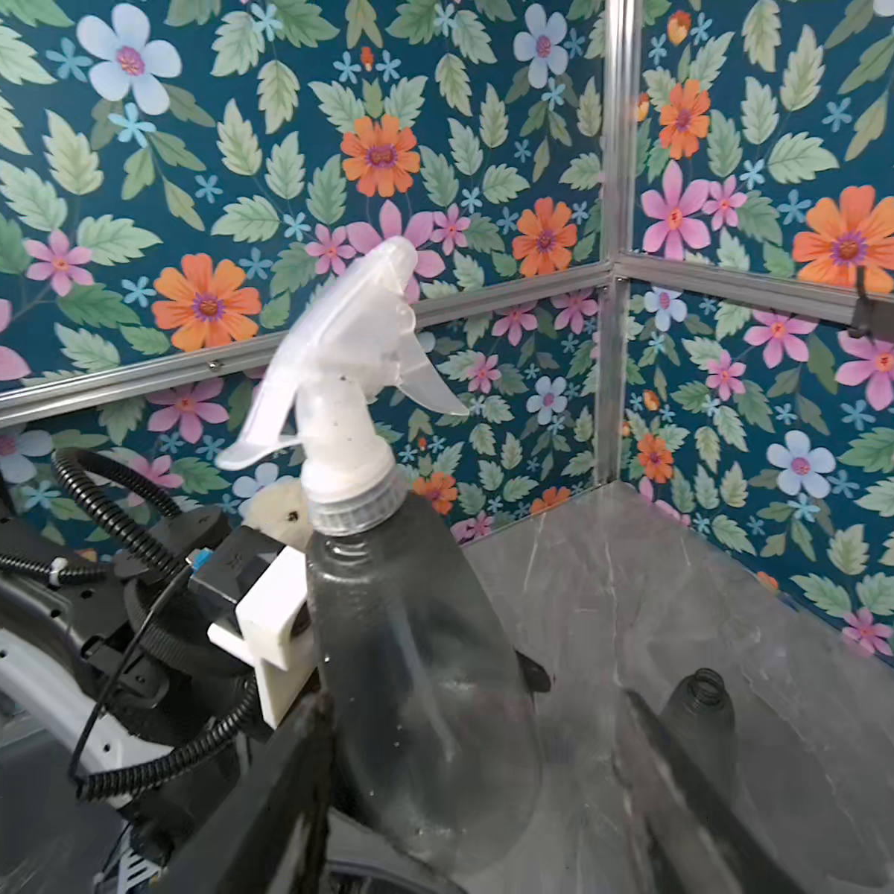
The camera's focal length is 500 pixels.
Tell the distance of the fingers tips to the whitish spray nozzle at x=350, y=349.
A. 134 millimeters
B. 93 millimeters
B

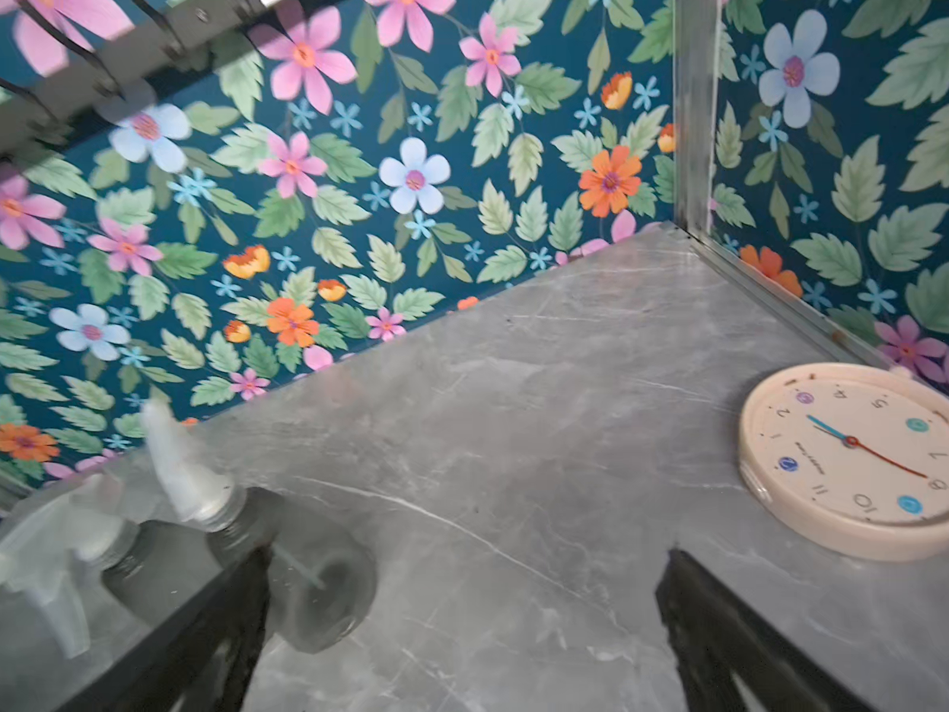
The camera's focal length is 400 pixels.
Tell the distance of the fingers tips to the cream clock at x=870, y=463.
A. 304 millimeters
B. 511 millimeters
A

